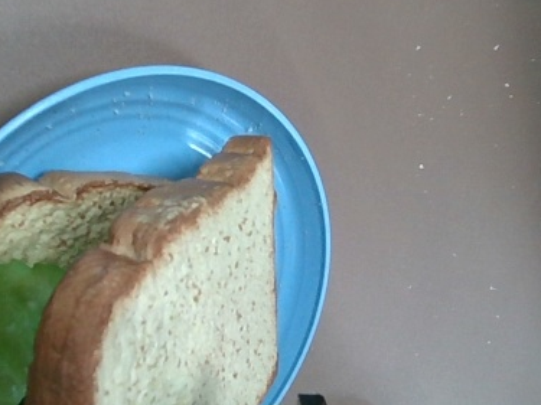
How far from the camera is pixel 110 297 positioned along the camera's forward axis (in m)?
0.121

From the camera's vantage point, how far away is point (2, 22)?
178 mm

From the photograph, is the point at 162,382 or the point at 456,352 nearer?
the point at 162,382

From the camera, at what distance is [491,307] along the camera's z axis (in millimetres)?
497

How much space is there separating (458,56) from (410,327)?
18.9cm

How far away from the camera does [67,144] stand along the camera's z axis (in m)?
0.194

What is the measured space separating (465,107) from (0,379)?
33.5 centimetres

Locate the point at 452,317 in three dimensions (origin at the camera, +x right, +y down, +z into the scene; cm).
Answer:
(14.1, 9.0, 45.3)

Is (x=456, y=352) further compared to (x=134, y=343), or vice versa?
(x=456, y=352)

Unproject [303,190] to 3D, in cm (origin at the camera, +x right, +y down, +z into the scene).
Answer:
(1.5, -0.5, 26.8)

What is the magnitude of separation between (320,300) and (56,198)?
0.155 m

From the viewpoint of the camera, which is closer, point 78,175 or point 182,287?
point 182,287

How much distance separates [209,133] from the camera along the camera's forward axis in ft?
0.772

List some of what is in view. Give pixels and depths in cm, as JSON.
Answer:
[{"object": "bottom slice", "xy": [32, 228], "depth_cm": 17.6}]

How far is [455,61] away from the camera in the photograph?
36.7 cm

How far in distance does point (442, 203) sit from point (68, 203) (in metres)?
0.285

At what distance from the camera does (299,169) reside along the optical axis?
26.1 cm

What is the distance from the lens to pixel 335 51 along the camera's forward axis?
0.291 meters
